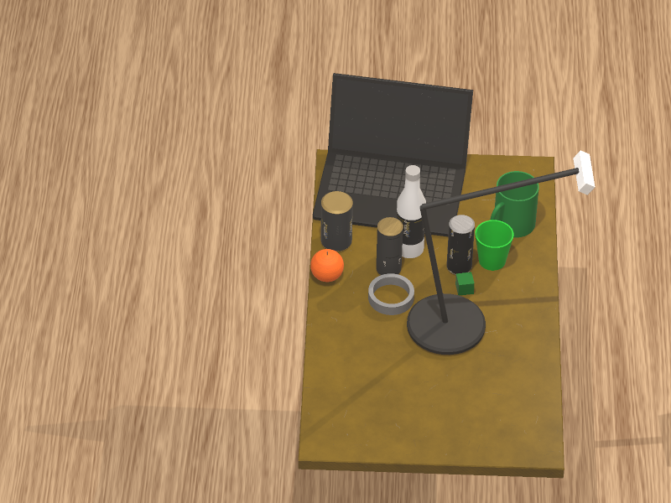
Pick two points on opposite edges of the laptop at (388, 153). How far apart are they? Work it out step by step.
Actual size ~ 30.4 cm
Endpoints: (328, 146), (466, 163)
Size in the image = sqrt((466 - 328)**2 + (163 - 146)**2) = 139 px
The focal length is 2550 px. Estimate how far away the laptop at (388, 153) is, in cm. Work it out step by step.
Depth = focal length * actual size / size in the image = 2550 * 30.4 / 139 = 557.7 cm
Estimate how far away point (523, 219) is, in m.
5.37
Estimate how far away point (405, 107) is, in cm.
548.9
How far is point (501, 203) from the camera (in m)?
5.35
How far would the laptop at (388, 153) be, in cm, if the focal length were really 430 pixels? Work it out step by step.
Depth = focal length * actual size / size in the image = 430 * 30.4 / 139 = 94.0 cm
